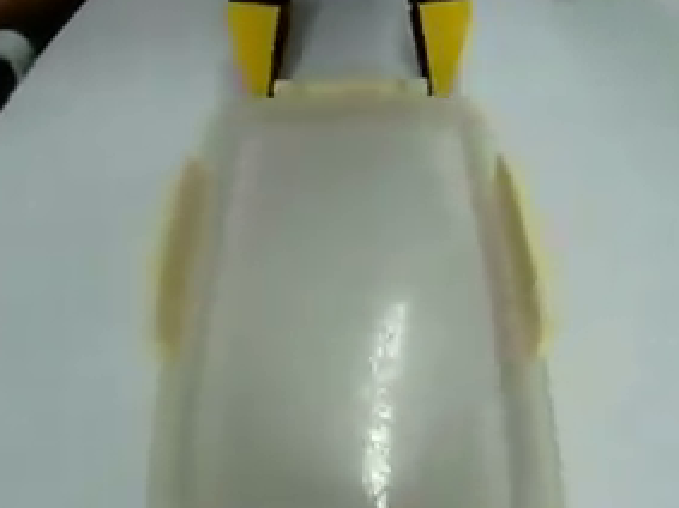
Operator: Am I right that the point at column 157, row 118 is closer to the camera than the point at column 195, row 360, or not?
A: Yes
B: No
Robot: B
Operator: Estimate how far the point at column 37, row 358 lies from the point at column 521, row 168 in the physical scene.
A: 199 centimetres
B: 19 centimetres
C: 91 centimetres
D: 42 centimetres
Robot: B
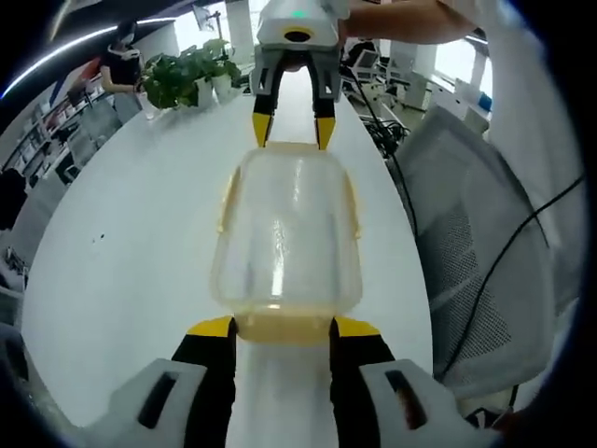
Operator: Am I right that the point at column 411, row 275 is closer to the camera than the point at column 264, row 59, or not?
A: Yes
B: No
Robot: B
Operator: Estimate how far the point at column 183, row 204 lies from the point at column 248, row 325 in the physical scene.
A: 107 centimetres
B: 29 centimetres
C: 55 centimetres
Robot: B
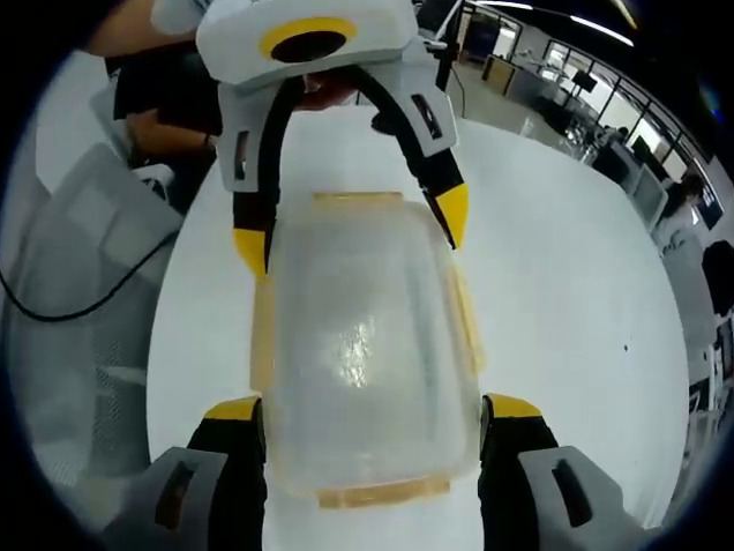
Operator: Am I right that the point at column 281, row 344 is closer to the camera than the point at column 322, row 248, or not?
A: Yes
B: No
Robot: A
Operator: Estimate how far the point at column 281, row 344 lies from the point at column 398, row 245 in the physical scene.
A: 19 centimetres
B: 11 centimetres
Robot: B
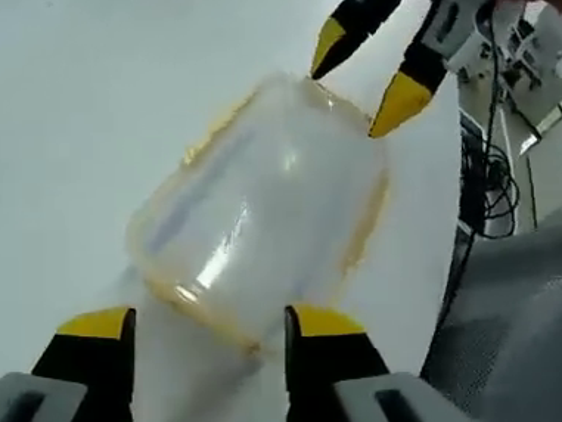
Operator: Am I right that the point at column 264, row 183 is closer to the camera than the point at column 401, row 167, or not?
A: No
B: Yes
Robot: B
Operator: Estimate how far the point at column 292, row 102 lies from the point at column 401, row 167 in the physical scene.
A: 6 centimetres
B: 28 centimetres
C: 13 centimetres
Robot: C
